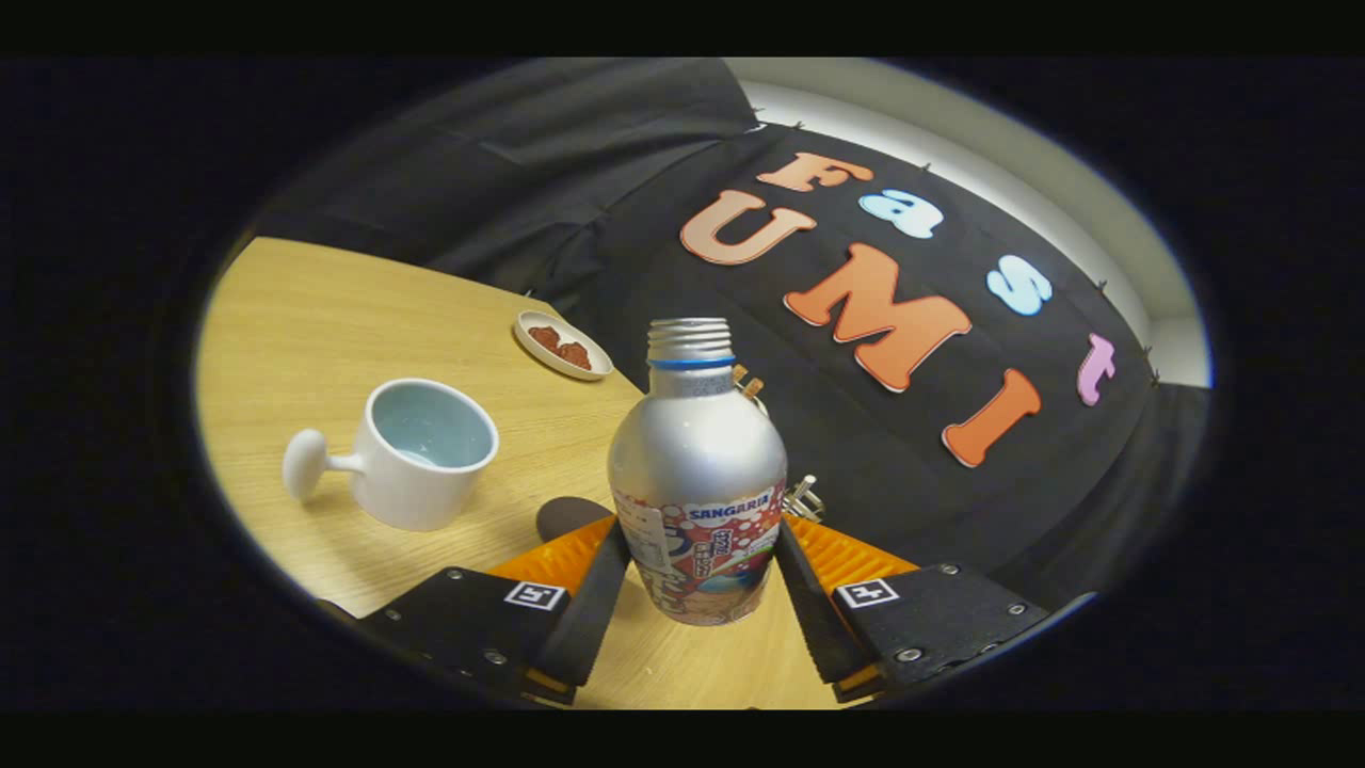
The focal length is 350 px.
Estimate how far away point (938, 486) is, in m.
0.658
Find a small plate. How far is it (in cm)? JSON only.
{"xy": [533, 318], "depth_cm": 60.2}
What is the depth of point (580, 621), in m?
0.073
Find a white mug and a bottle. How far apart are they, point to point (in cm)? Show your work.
White mug: pixel (400, 470), depth ≈ 11.9 cm
Bottle: pixel (699, 451), depth ≈ 10.2 cm
Gap across the image ≈ 14.2 cm
Depth gap = 11.9 − 10.2 = 1.7 cm
Total distance = √(gap across the image² + depth gap²) = √(14.2² + 1.7²) = 14.3 cm
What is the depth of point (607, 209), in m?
0.884
